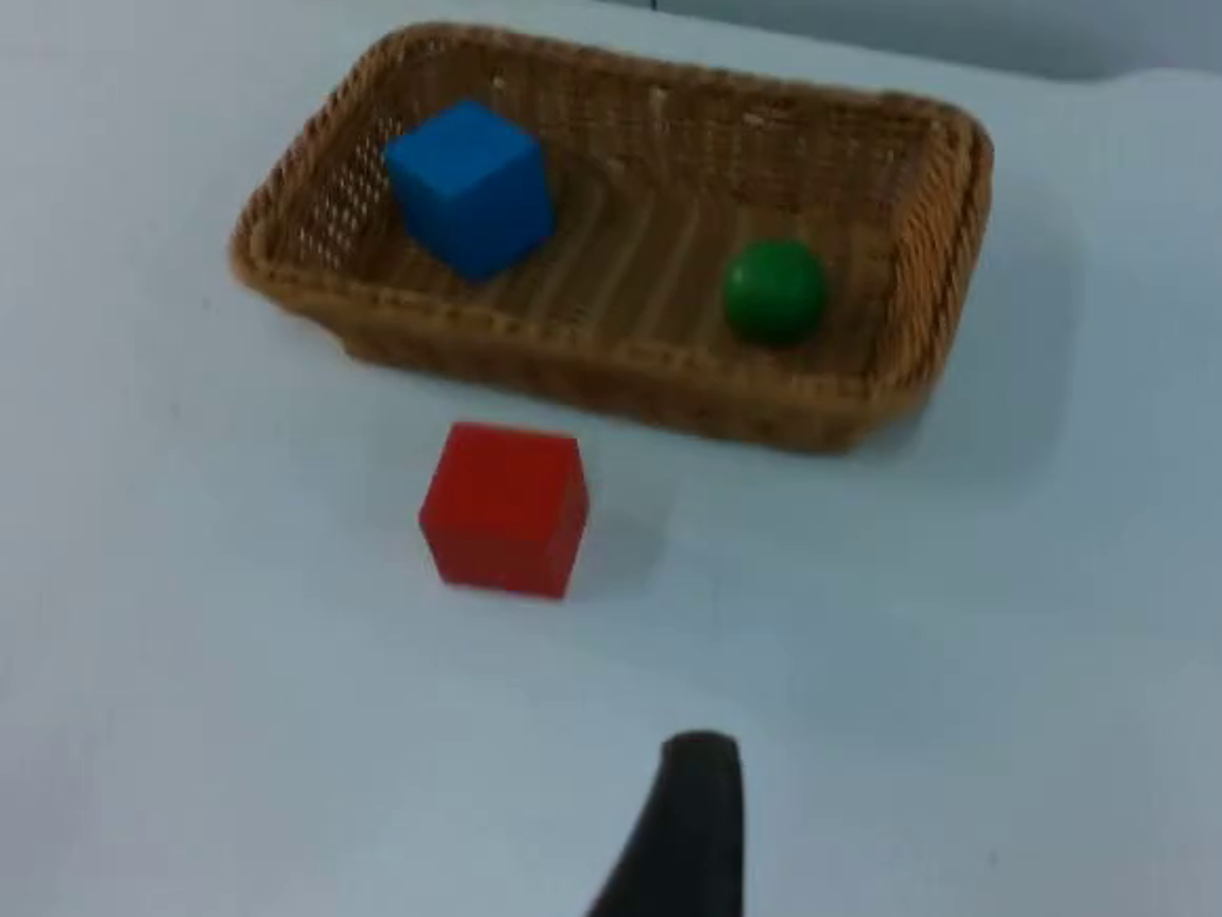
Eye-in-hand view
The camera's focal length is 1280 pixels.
The real width of the green ball is roughly 43 millimeters.
Measured end to end, the basket is approximately 298 millimeters.
